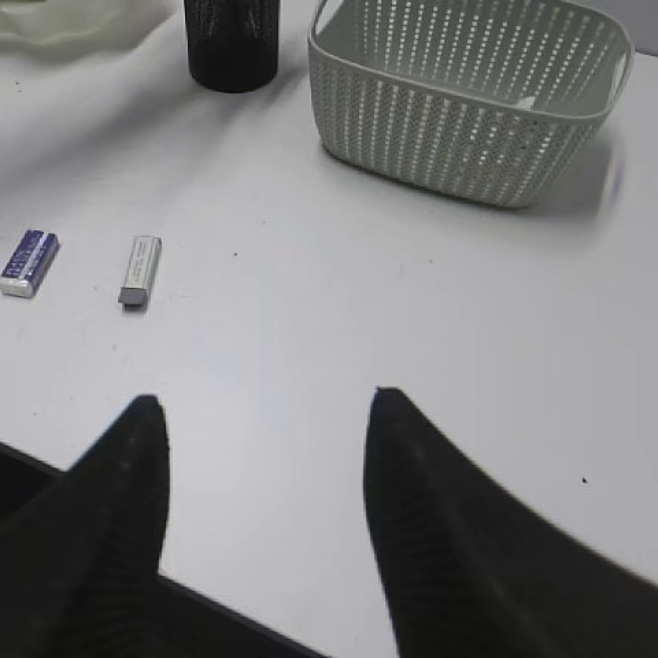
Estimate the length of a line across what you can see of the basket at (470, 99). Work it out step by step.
Actual span ≈ 19.2 cm
Opposite edges: (313, 103), (613, 103)
Apparent span = 613 − 313 = 300 px
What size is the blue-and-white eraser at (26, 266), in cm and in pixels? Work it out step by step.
Actual span ≈ 4.6 cm
Opposite edges: (12, 295), (44, 232)
Apparent span = √((44 − 12)² + (295 − 232)²) = 71 px
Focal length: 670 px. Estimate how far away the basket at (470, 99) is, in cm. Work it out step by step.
Depth = focal length × actual span / apparent span = 670 × 19.2 / 300 = 42.9 cm
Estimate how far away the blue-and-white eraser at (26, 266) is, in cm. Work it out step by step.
Depth = focal length × actual span / apparent span = 670 × 4.6 / 71 = 43.4 cm
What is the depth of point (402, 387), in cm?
38.3
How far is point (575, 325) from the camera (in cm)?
41.2
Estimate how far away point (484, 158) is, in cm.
43.7
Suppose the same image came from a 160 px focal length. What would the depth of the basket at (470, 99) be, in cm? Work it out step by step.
Depth = focal length × actual span / apparent span = 160 × 19.2 / 300 = 10.2 cm
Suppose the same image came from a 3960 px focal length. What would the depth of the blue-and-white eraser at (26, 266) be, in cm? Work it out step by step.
Depth = focal length × actual span / apparent span = 3960 × 4.6 / 71 = 256.6 cm
